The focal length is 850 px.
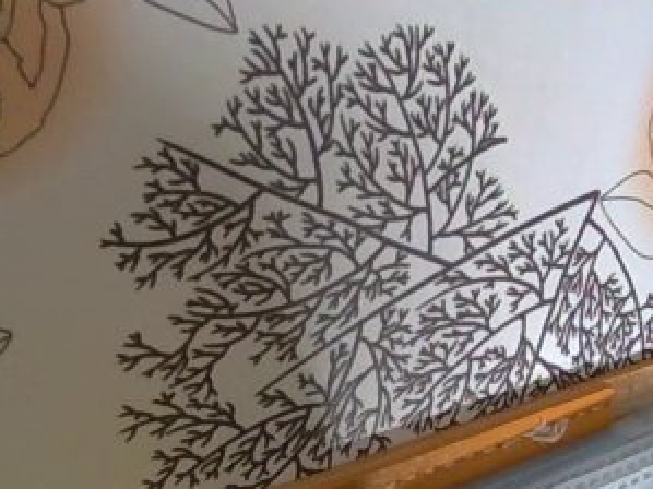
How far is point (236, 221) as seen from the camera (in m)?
0.084

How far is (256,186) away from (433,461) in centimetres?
4.1

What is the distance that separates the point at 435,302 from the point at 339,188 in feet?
0.064

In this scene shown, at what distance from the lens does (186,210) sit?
0.081 metres

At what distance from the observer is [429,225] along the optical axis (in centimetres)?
9.5

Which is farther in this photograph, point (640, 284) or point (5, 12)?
point (640, 284)

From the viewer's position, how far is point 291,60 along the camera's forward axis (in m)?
0.082

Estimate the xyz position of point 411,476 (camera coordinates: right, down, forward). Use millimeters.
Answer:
(10, 27, 100)

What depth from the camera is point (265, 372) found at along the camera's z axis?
9.0 cm

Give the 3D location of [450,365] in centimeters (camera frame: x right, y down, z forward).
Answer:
(1.5, 1.5, 10.2)

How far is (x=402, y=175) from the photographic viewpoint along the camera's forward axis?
0.302 feet

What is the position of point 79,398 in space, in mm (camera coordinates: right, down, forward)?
(-23, 15, 80)

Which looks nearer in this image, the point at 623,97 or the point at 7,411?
the point at 7,411

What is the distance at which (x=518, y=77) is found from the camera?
9.7cm

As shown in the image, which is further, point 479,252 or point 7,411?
point 479,252

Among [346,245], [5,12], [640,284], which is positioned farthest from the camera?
[640,284]

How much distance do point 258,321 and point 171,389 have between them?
11mm

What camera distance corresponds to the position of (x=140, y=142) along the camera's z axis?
0.253 feet

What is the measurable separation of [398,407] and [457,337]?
1.1 cm

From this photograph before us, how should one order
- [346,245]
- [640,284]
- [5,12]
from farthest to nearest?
[640,284]
[346,245]
[5,12]

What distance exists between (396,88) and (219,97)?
0.020 m

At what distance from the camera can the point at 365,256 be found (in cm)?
9.2
